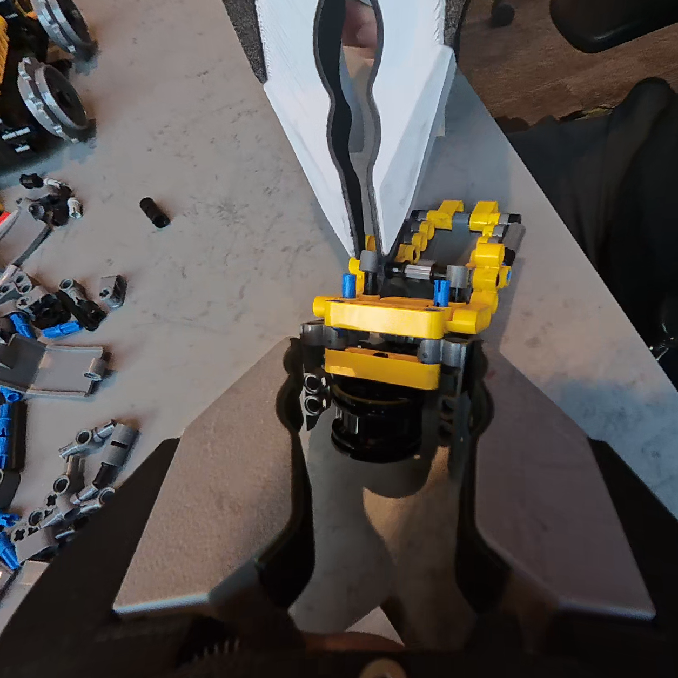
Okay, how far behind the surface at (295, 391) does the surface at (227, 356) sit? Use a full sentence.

Depth-wise, the surface at (227, 356) exceeds the surface at (295, 391) by 8.3 cm.

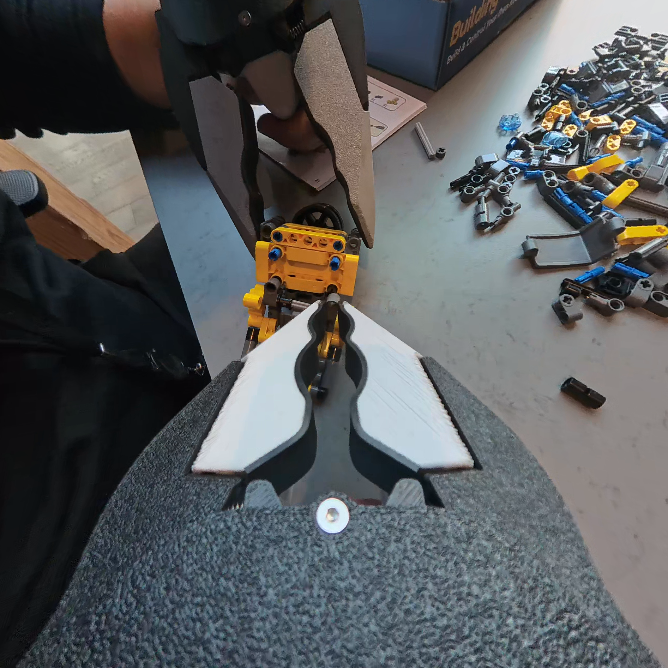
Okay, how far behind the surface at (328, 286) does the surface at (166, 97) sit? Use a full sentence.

Depth-wise, the surface at (166, 97) exceeds the surface at (328, 286) by 7.8 cm.

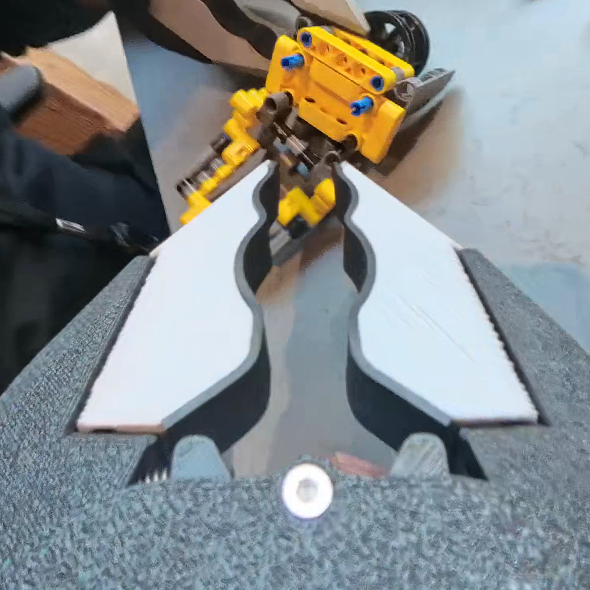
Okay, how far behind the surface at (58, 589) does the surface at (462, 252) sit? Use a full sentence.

Depth-wise, the surface at (462, 252) exceeds the surface at (58, 589) by 4.4 cm.

